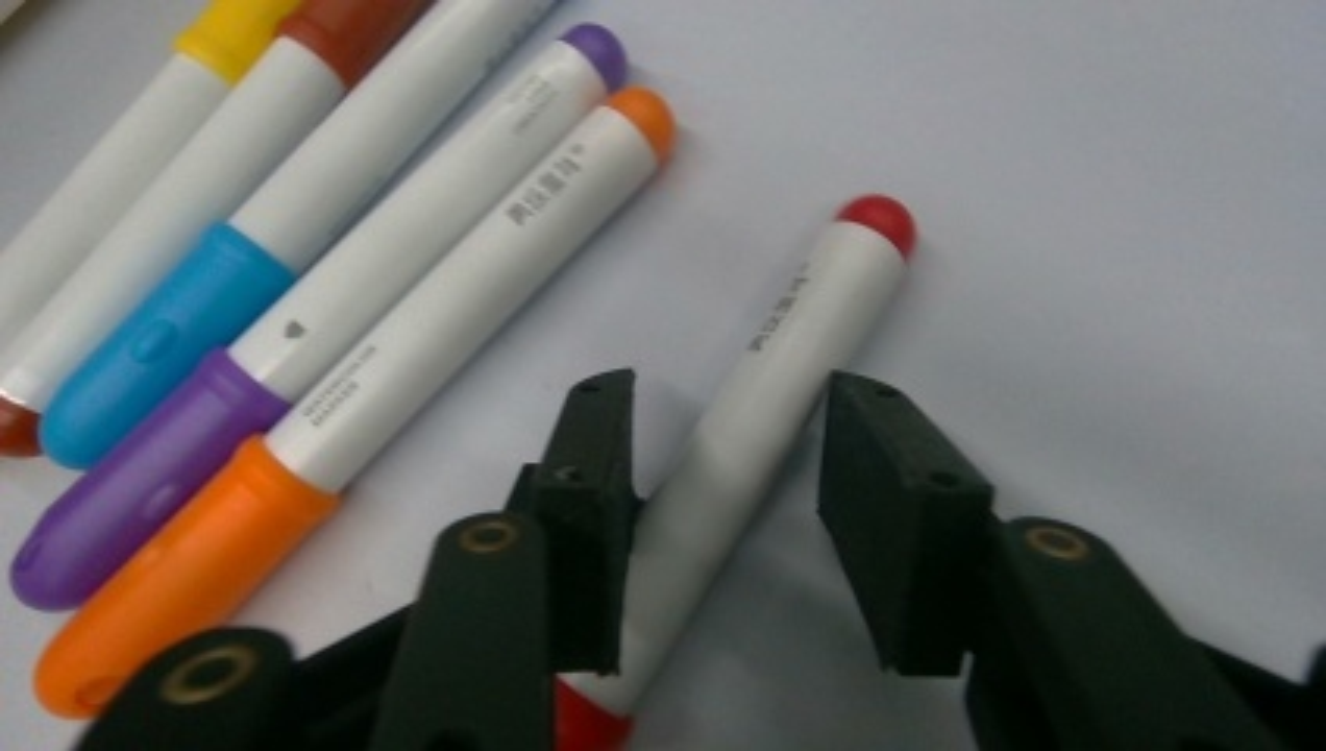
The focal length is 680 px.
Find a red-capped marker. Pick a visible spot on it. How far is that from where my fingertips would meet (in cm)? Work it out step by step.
Where the fingertips would meet: pixel (716, 415), depth: about 11.2 cm
Red-capped marker: pixel (817, 326), depth: about 11.5 cm
Forward = object depth - fingertip depth = 11.5 - 11.2 = 0.3 cm
Right of the fingertips: about 1.7 cm
Down from the fingertips: about -1.5 cm
Straight-line distance = sqrt(forward^2 + right^2 + down^2) = sqrt(0.3^2 + 1.7^2 + (-1.5)^2) = 2.3 cm
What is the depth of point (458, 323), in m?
0.114
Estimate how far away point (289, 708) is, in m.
0.052
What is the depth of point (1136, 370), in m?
0.114
